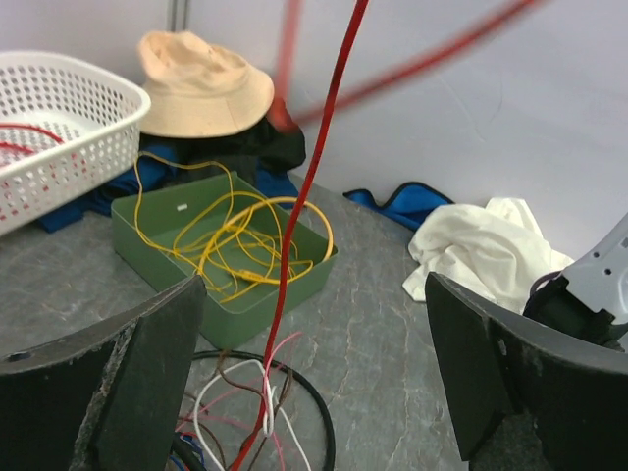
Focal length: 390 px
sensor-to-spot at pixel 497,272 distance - 537 mm
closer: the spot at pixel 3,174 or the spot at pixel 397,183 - the spot at pixel 3,174
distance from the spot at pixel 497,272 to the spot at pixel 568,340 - 494 mm
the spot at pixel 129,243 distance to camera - 415 mm
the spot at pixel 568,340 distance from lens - 84 mm
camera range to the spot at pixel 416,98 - 656 mm
